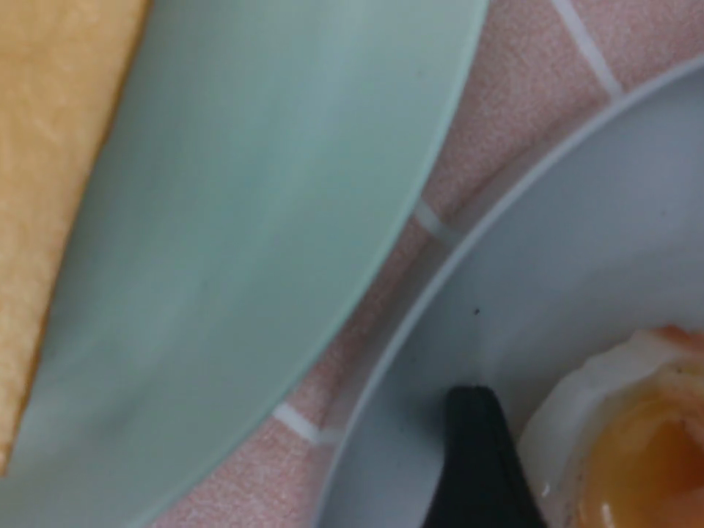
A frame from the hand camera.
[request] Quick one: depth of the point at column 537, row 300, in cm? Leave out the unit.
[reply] 11.9
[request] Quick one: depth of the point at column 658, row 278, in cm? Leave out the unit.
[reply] 13.1
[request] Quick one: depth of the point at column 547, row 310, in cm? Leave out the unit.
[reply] 12.1
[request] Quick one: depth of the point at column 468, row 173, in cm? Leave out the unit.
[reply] 11.1
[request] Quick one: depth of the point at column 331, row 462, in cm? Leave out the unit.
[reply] 10.9
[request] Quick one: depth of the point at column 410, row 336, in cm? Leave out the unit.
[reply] 10.8
